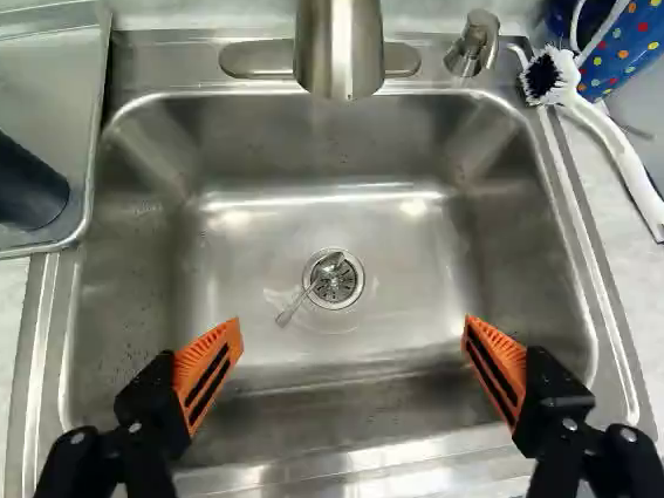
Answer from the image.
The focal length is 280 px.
Question: Is the stainless-steel sink seen at 234,241 less than 10 inches away from where the picture was taken?
A) Yes
B) No
Answer: B

Question: which of the brushed-metal faucet seen at 339,35 and the small metal spoon seen at 310,288 does the camera see from farther away
A) the brushed-metal faucet
B) the small metal spoon
Answer: B

Question: I'm trying to figure out if the round drain seen at 339,281 or point 399,87 is closer to the camera. Which?
A) point 399,87
B) the round drain seen at 339,281
Answer: A

Question: Give me the range from the camera to point 191,149.
A) 17.0 inches
B) 24.3 inches
Answer: A

